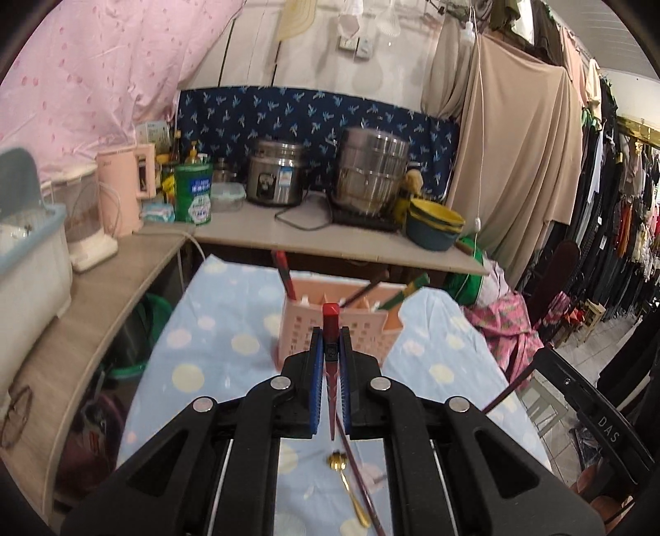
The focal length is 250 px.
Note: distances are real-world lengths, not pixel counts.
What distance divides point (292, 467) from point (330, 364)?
9.78 inches

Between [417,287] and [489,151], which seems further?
[489,151]

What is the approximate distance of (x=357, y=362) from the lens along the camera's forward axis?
98 mm

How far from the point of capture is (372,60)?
991 millimetres

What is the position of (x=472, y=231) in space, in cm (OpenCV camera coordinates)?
(82.5, -20.8, 130.4)

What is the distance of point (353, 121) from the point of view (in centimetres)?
106.3

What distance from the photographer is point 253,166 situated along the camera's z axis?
2.938ft

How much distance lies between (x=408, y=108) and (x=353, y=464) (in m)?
1.492

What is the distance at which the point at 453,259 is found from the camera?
0.898 m

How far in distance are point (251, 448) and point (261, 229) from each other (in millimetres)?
777

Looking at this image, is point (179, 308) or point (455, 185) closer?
point (179, 308)

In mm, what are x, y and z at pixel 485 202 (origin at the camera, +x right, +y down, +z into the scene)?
(838, -353, 1162)

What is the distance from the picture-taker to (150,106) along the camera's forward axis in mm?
719

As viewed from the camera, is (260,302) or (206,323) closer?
(206,323)

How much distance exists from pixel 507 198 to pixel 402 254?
2.826 ft

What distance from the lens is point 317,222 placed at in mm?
914

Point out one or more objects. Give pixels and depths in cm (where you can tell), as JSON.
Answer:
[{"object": "gold spoon", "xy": [349, 483], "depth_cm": 23.6}, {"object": "red chopstick", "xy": [331, 325]}]

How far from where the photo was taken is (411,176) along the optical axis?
3.299ft
